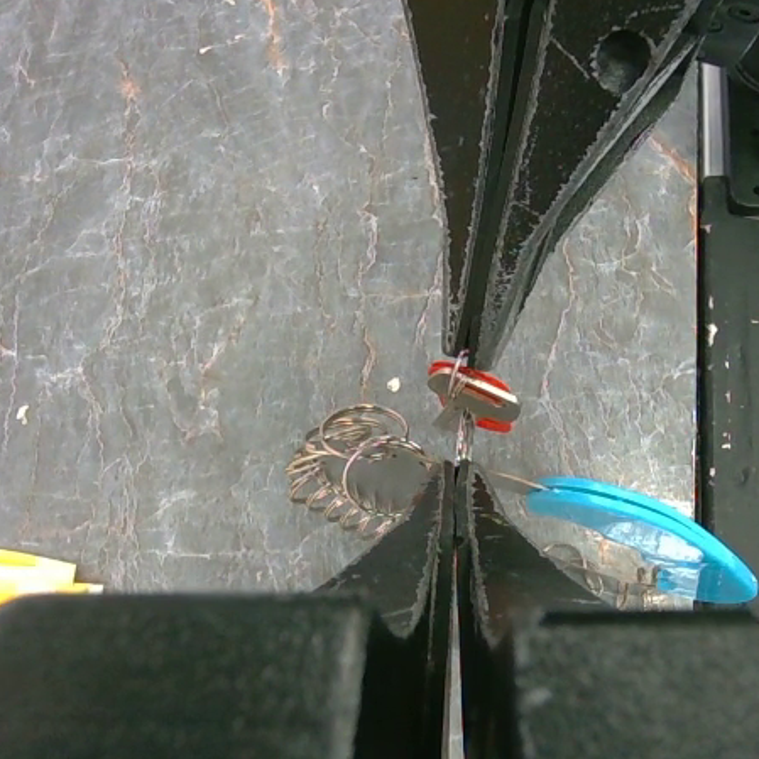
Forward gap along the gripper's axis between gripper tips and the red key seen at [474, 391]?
around 0.014 meters

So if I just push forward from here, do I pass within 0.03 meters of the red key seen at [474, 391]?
yes

